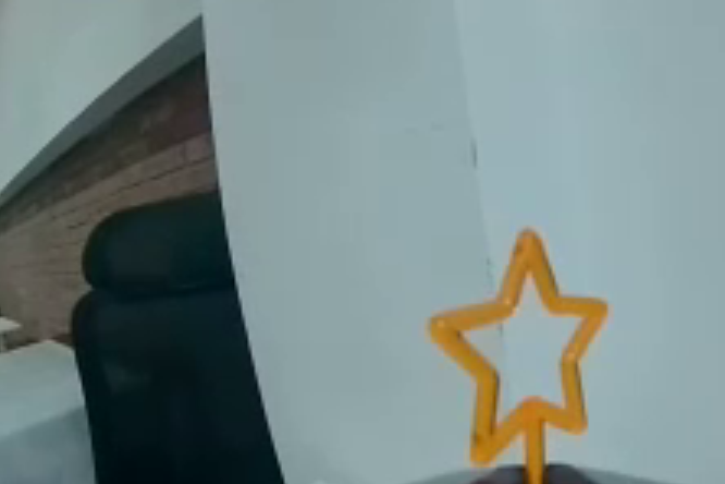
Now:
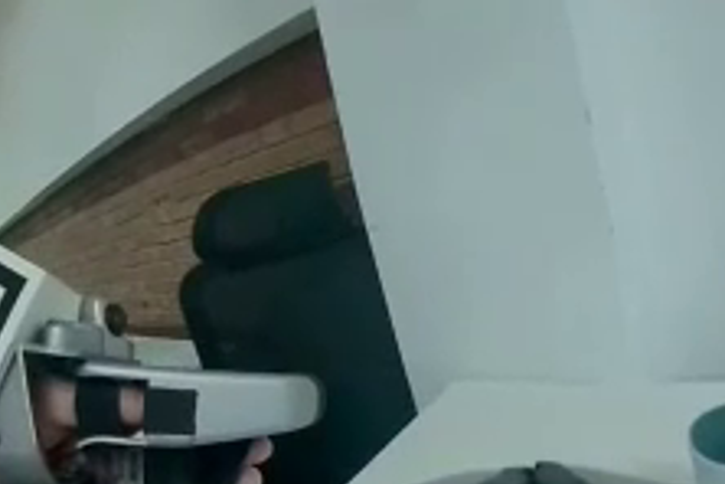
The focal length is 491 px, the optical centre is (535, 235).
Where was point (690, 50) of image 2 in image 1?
[654, 74]
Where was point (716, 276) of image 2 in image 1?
[672, 387]
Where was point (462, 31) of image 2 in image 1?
[334, 31]
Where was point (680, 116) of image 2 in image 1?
[636, 164]
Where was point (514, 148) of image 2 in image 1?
[383, 194]
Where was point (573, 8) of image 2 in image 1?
out of view
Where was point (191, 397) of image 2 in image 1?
moved
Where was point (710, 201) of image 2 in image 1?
[669, 285]
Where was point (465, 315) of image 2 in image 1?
[330, 403]
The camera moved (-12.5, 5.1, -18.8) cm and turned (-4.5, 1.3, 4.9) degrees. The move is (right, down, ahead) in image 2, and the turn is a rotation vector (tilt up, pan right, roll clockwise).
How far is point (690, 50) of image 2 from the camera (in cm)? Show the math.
In image 1: (654, 74)
Lens distortion: too large to triangulate
Depth ≈ 65.4 cm
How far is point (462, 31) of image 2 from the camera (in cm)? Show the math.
In image 1: (334, 31)
Lens distortion: too large to triangulate
Depth ≈ 60.0 cm
